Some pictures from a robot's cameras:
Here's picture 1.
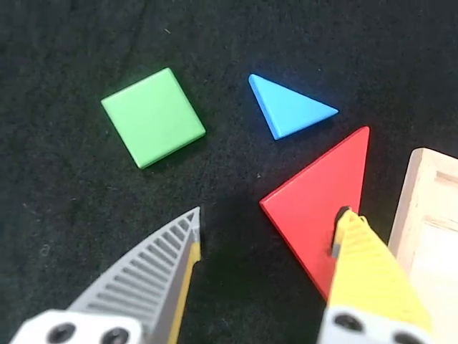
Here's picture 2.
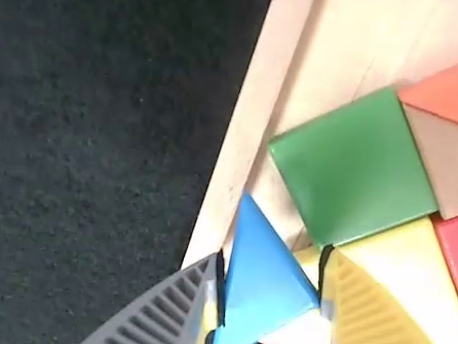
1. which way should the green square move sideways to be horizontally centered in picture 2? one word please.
left
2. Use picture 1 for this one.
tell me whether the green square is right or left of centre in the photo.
left
